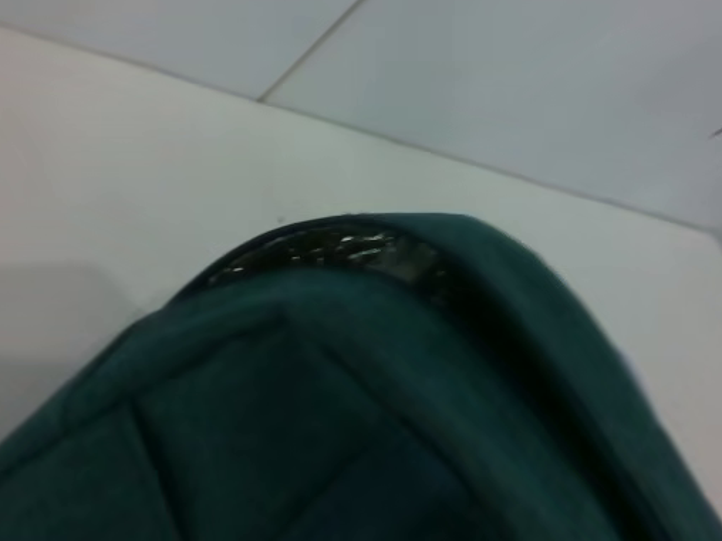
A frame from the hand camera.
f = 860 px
Next: the surface at (419, 10) or the surface at (717, 158), which is closer to the camera?
Answer:
the surface at (419, 10)
Which is the more distant of the surface at (552, 242) and the surface at (29, 264)?
Answer:
the surface at (552, 242)
Depth reading at the surface at (651, 212)?
Answer:
80.7cm
Compare the depth of the surface at (523, 83) and the surface at (33, 217). Which is farther?
Answer:
the surface at (523, 83)
